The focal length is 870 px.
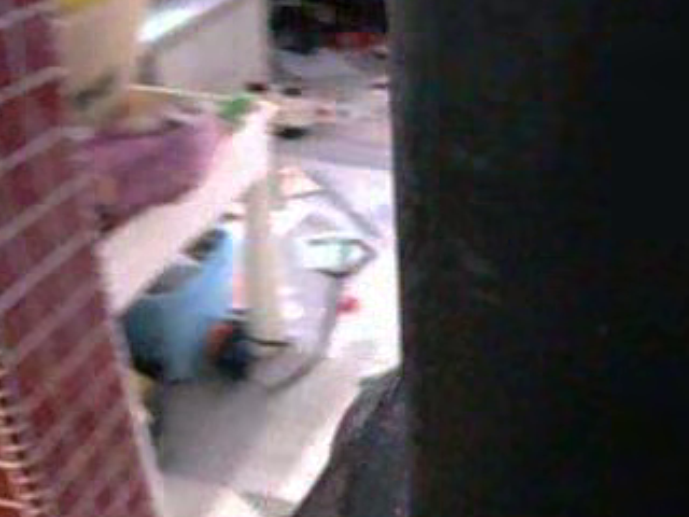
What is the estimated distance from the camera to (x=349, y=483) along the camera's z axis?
0.067 m

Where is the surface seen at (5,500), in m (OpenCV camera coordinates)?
(-0.293, 0.213, 0.792)

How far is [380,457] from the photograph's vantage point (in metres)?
0.069

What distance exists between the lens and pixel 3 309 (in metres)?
0.713

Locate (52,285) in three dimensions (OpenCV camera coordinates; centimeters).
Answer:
(-24.0, 2.4, 77.1)

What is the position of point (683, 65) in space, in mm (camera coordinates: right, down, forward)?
(20, -12, 50)

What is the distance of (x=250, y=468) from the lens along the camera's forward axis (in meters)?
1.181

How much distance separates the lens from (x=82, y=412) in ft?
2.758

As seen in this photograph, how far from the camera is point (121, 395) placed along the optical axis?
0.908 m

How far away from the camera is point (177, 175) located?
99.0 centimetres

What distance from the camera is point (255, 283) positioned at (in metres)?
1.345

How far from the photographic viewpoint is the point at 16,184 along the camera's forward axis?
0.709 metres
